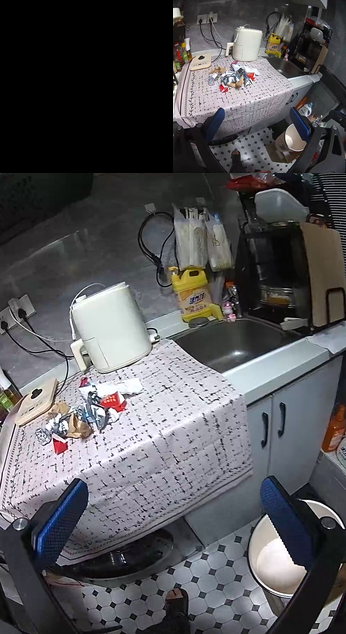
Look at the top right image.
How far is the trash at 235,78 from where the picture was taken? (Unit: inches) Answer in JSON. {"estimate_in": 15.2}
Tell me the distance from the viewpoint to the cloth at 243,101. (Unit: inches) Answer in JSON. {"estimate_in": 13.6}
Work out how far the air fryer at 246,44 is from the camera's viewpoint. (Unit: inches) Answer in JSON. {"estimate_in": 19.9}
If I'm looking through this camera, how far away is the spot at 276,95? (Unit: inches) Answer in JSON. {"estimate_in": 16.7}
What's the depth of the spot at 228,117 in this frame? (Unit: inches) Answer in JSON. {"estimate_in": 13.4}
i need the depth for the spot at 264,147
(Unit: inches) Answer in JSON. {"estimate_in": 36.6}
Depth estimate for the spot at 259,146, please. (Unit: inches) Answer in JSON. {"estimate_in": 36.7}
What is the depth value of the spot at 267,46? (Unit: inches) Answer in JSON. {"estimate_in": 32.0}
